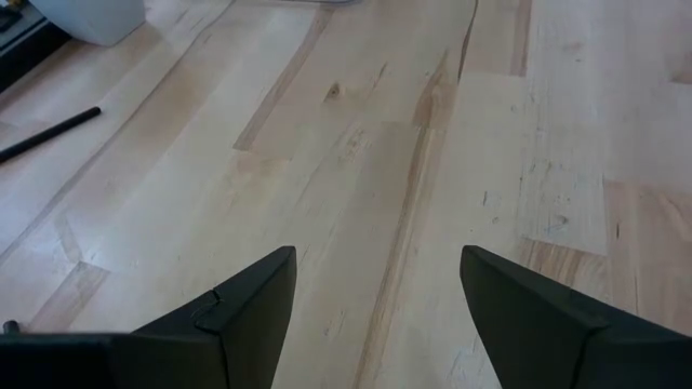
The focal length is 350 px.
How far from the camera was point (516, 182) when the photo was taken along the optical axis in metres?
0.192

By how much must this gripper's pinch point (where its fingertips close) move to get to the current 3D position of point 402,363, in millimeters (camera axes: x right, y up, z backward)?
(12, -50, -37)

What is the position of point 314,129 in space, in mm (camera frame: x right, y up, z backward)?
(-23, 45, -230)

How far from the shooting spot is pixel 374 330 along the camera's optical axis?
0.508ft

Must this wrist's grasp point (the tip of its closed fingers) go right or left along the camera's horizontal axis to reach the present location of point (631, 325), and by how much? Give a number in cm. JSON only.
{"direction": "right", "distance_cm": 3.9}

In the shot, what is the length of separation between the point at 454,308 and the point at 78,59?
365 mm

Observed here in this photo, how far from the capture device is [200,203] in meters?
0.204

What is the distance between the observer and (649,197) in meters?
0.179

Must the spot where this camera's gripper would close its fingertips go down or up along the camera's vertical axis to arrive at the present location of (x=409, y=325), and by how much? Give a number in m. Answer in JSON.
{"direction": "down", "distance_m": 0.037}

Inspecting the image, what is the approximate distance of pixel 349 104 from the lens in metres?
0.240

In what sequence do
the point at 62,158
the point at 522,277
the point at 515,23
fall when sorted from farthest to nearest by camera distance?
the point at 515,23
the point at 62,158
the point at 522,277

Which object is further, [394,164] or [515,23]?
[515,23]

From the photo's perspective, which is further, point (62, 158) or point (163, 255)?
point (62, 158)

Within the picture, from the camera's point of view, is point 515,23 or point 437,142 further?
point 515,23

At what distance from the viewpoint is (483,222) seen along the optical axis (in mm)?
180

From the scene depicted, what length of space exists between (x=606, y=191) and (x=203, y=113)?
0.254m

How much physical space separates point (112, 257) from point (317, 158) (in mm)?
126

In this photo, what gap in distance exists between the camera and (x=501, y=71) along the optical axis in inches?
9.64

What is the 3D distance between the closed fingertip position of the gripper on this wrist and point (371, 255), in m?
0.067

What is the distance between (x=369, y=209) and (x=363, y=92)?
97mm

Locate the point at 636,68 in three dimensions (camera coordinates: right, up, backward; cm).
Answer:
(19.4, 8.8, -23.4)

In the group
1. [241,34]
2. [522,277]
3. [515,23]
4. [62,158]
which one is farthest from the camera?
[241,34]

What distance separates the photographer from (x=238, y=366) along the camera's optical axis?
0.064 metres

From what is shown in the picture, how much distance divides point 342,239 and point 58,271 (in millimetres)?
154

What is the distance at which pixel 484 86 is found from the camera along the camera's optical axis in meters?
0.238

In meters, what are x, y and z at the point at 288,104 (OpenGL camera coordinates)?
(-0.043, 0.066, -0.246)

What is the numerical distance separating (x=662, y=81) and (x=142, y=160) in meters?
0.343
